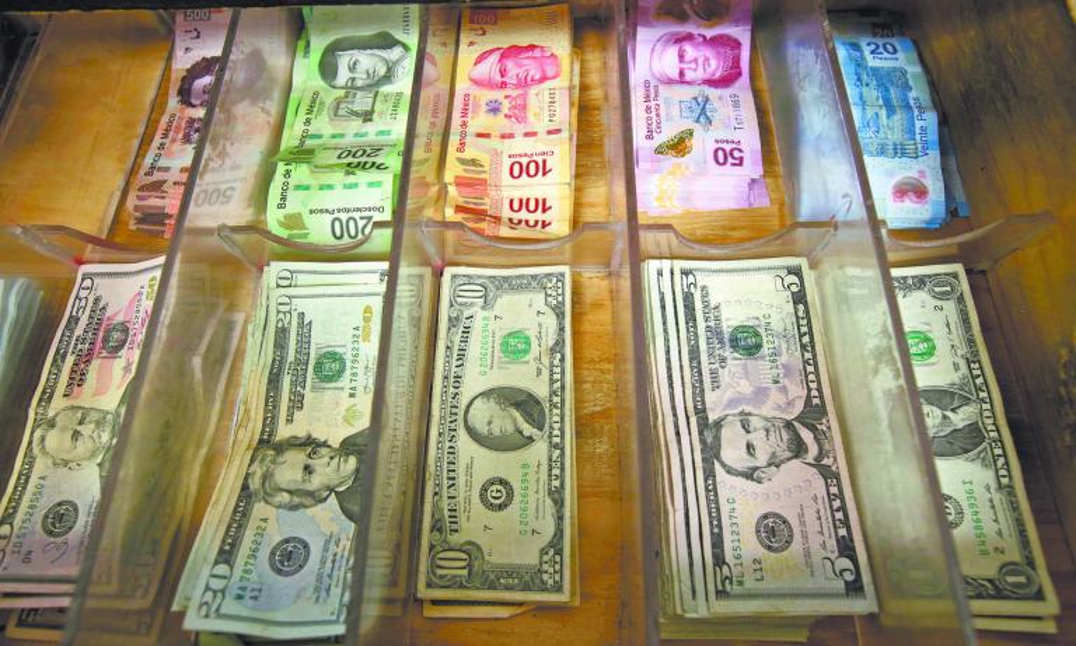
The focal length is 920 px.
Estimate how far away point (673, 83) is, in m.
0.473
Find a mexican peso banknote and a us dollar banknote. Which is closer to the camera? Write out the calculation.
Mexican peso banknote: at (178, 121), depth ≈ 47.8 cm
Us dollar banknote: at (294, 463), depth ≈ 38.2 cm
Compare the depths: 38.2 < 47.8
Answer: us dollar banknote
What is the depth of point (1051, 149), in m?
0.392
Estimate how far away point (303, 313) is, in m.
0.416
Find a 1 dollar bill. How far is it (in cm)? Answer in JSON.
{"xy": [971, 444], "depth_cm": 37.4}
